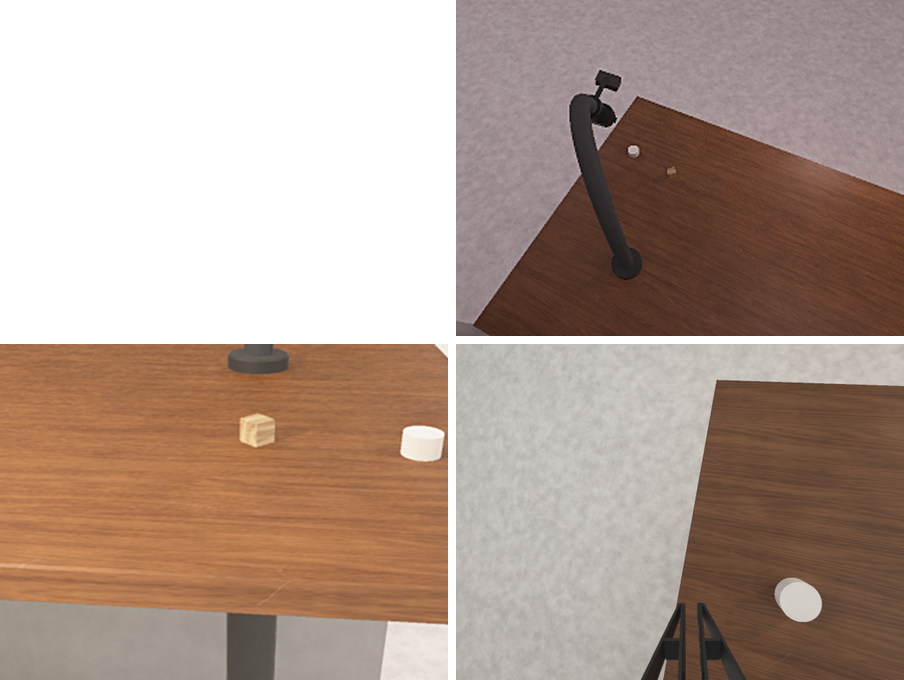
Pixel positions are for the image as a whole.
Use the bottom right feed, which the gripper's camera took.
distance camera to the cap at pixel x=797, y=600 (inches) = 8.2
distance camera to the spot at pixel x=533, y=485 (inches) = 56.6
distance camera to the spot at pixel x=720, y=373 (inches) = 49.7
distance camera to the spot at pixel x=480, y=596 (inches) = 56.3
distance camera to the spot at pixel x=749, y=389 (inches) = 10.3
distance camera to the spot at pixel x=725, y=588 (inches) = 9.6
